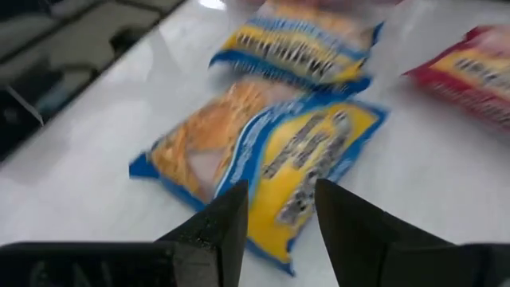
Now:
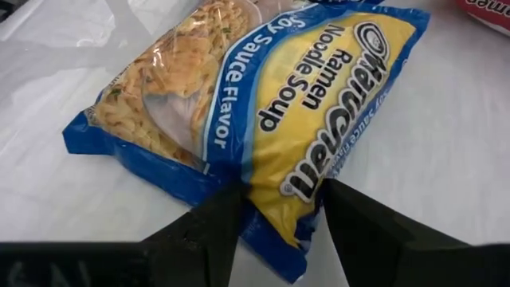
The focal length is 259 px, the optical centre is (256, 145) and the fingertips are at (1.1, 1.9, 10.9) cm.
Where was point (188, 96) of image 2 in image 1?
[216, 152]
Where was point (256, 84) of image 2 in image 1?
[263, 148]
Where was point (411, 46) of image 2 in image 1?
[372, 131]
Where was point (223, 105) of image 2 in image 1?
[239, 160]
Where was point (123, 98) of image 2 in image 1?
[172, 149]
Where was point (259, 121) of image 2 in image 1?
[262, 172]
